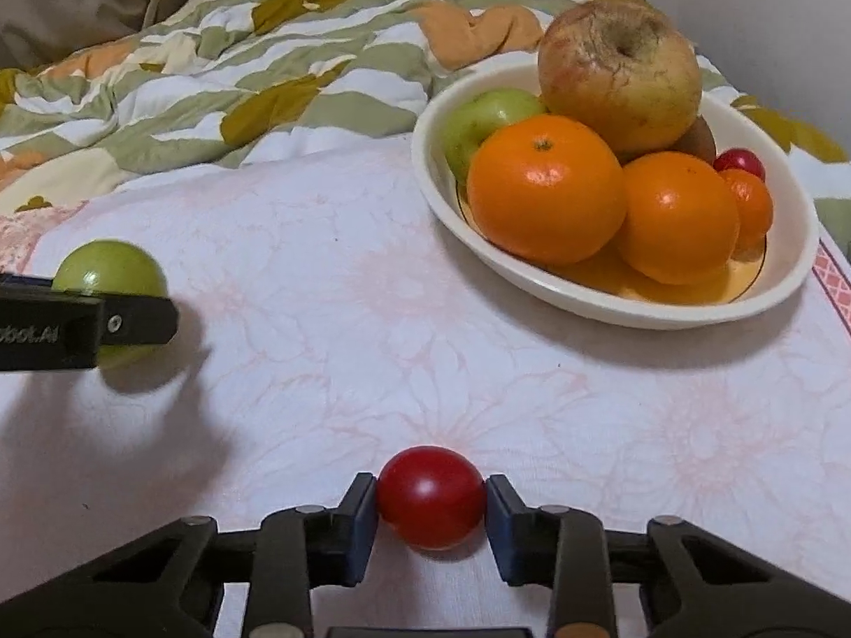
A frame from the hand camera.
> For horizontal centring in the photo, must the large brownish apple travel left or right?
Left
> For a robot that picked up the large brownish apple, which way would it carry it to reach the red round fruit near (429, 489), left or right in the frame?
Left
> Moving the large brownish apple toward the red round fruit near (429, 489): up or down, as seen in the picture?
Down
